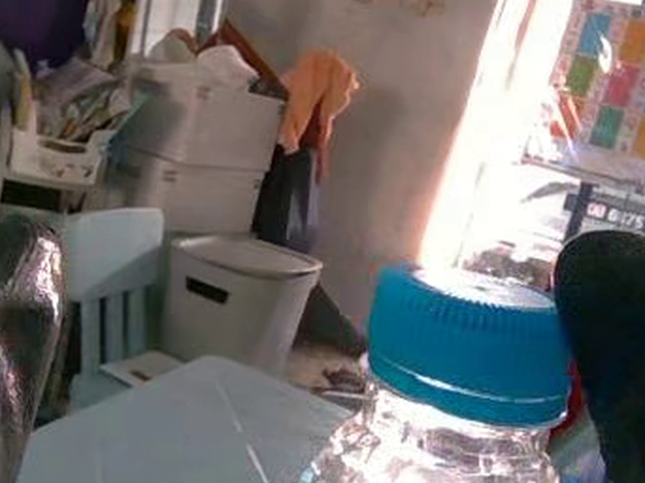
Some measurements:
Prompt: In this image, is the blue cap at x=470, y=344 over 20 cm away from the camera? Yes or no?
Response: No

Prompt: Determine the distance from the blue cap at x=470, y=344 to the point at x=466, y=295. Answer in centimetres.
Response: approx 0.6 cm

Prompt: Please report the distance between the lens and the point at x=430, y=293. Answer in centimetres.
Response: Looks like 9.5 cm.

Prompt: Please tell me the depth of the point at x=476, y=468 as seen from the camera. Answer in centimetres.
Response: Around 10.9 cm.

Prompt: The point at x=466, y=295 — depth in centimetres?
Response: Depth: 9.5 cm.

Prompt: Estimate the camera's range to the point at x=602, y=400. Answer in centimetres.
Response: Estimated at 9.7 cm.

